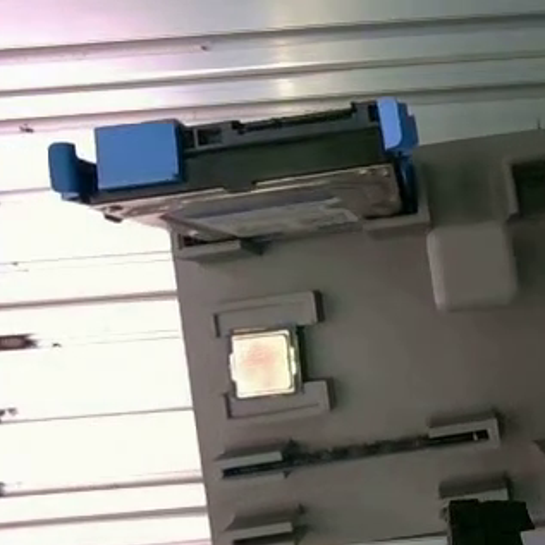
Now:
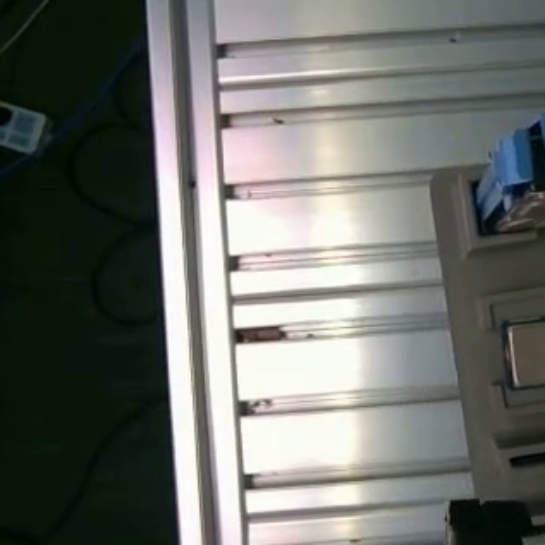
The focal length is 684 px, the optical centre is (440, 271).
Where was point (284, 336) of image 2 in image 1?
[30, 344]
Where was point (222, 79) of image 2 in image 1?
out of view
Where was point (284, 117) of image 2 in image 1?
[33, 126]
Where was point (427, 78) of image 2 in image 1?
[170, 86]
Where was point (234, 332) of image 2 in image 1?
out of view
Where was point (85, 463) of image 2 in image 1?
hidden
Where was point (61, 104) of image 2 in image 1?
out of view
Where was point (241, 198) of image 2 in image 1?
out of view
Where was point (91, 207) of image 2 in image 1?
hidden
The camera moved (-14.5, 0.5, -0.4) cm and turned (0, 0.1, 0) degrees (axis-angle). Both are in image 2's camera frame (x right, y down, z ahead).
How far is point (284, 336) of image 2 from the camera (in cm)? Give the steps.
Match in image 1: (30, 344)
Lens distortion: too large to triangulate
Estimated depth: about 37.6 cm
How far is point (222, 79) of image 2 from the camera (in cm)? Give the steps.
Match in image 1: out of view, so can't triangulate
Estimated depth: about 38.0 cm
